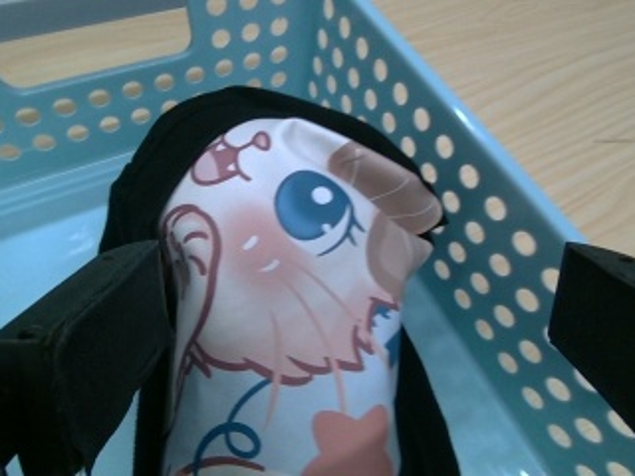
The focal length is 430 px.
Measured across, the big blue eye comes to 2.0 centimeters.
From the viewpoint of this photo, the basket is 19.5 centimeters away.
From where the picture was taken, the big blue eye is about 11.6 centimeters away.
